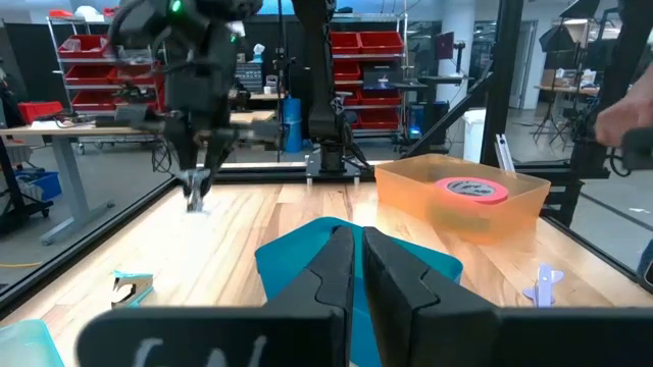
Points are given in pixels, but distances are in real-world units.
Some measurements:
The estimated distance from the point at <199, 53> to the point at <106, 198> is 321 cm.
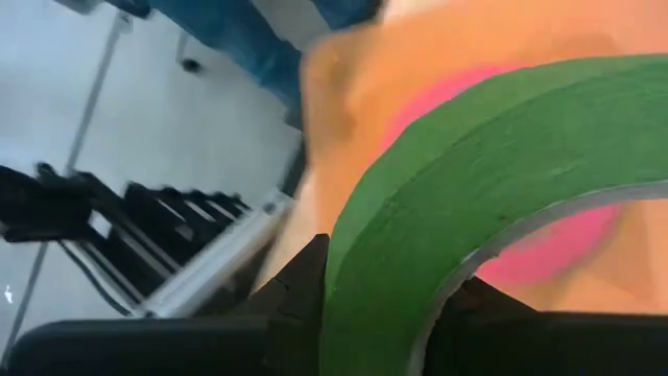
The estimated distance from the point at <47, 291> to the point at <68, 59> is 131 cm.
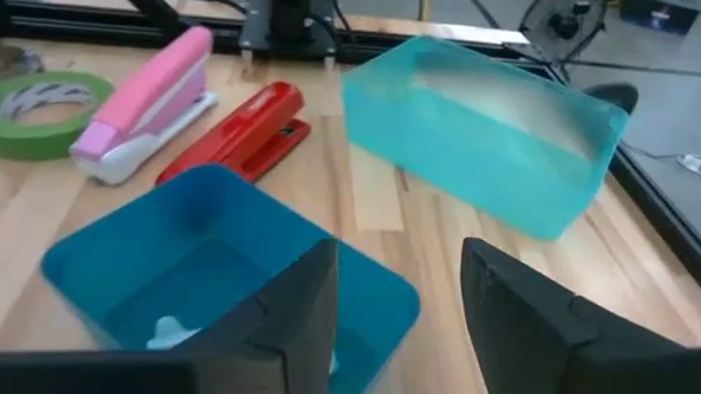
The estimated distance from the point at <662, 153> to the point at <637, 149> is 12 cm.
